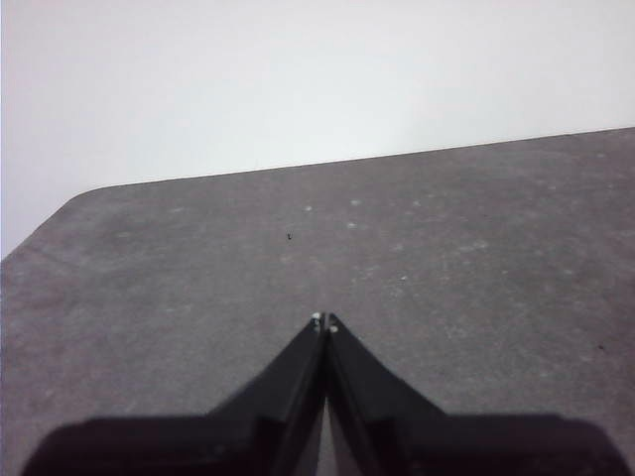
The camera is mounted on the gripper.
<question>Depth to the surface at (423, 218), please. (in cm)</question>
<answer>55.3 cm</answer>
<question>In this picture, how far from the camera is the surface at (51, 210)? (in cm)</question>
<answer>77.3 cm</answer>
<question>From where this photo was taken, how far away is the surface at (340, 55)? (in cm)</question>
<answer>70.9 cm</answer>
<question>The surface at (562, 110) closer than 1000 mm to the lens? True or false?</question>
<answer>True</answer>
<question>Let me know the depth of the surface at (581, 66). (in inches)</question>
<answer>29.3 in</answer>
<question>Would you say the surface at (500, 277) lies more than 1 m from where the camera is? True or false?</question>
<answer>False</answer>
